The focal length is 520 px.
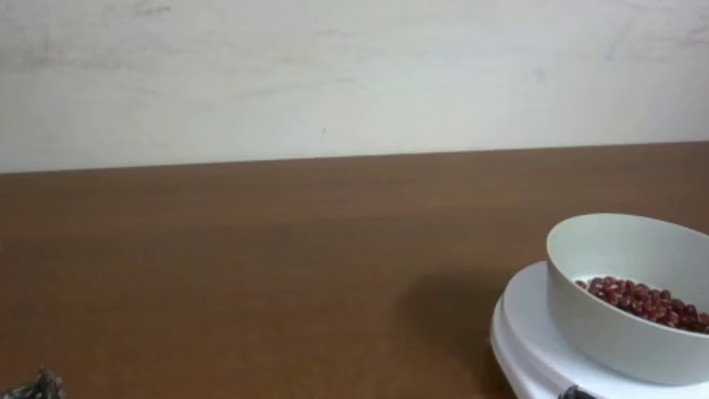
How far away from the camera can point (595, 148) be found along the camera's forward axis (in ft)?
2.361

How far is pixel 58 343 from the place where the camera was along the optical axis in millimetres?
332

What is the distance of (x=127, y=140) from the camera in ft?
1.901

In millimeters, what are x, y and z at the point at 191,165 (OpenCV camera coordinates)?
(-191, -39, 600)

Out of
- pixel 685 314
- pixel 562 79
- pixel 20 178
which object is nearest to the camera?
pixel 685 314

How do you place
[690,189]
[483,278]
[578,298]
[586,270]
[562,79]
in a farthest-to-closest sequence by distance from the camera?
[562,79], [690,189], [483,278], [586,270], [578,298]

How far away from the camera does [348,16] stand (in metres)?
0.578

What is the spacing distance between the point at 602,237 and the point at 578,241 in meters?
0.019

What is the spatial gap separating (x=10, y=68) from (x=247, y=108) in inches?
9.77

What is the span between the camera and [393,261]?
1.469 ft

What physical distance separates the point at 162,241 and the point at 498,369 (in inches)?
11.72

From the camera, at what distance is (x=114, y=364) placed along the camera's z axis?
0.319 m

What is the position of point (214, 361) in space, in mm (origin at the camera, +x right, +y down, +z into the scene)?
(-92, 106, 329)

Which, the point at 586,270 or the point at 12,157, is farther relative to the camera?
the point at 12,157

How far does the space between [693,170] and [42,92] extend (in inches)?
29.99

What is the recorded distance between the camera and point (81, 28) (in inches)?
20.48

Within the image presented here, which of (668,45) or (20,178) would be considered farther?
(668,45)

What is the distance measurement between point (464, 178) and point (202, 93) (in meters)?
0.310

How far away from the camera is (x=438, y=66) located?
0.626 metres

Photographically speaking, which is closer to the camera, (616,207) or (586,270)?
(586,270)

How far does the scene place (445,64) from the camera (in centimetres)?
62.7

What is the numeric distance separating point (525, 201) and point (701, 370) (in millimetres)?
308

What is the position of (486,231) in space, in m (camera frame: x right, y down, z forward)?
(0.124, 0.031, 0.503)
